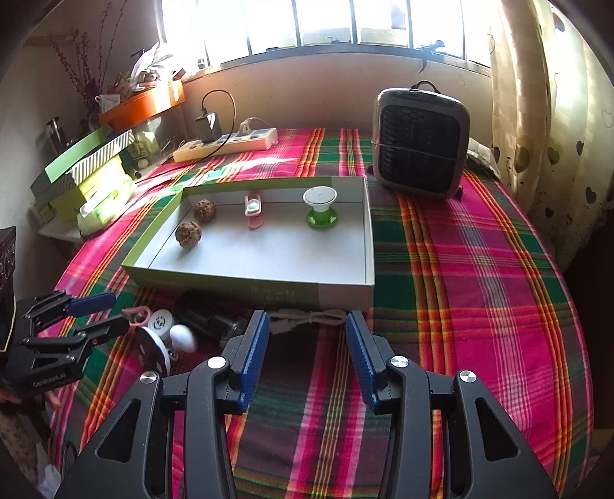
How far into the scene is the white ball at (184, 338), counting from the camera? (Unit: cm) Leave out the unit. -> 15.1
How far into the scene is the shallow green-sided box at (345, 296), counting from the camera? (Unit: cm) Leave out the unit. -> 15.9
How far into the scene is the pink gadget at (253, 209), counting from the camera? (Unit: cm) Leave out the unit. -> 24.1
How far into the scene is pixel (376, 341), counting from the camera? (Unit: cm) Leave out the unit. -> 9.2
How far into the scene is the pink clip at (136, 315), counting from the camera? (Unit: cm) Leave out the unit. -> 17.3
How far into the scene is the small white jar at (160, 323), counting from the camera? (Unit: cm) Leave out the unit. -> 16.3
